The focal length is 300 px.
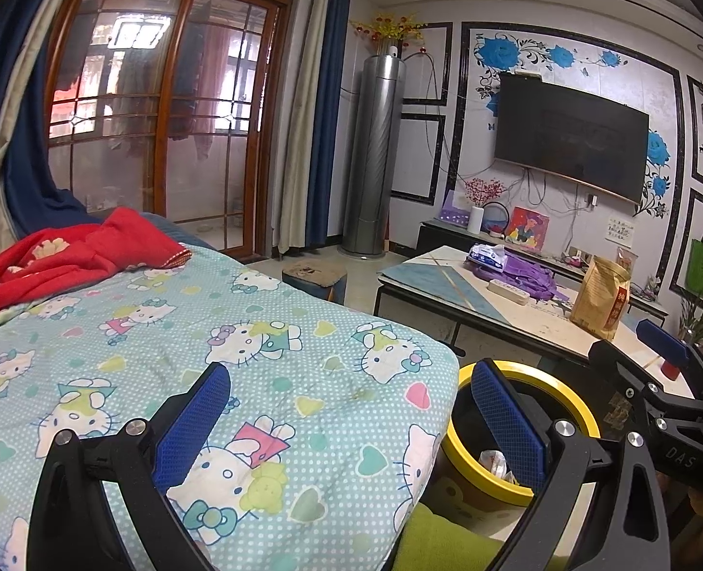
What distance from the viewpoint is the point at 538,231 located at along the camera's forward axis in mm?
1896

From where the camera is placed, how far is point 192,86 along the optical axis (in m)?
1.41

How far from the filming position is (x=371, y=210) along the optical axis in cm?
244.4

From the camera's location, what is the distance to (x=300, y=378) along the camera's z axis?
299 millimetres

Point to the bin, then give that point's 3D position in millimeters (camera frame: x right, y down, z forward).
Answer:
(574,403), at (365, 192, 355)

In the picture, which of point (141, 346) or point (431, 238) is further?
point (431, 238)

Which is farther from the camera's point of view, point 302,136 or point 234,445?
point 302,136

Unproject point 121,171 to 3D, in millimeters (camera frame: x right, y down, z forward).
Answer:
(-1363, -680, 1269)

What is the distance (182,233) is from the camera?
1050 mm

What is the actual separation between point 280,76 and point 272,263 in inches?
57.25

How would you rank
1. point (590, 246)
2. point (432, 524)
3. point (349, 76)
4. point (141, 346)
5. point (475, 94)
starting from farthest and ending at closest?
1. point (349, 76)
2. point (475, 94)
3. point (590, 246)
4. point (141, 346)
5. point (432, 524)

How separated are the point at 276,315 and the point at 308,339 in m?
0.07

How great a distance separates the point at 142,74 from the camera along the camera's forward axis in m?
1.09

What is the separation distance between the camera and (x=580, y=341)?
2.326 feet

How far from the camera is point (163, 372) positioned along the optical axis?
0.862 ft

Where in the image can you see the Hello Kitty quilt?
(271, 345)

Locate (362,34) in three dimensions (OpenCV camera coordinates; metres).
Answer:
(0.113, -2.310, 2.012)

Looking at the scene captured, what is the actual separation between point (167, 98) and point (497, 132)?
231.4 centimetres

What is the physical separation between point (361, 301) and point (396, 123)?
157.8 centimetres
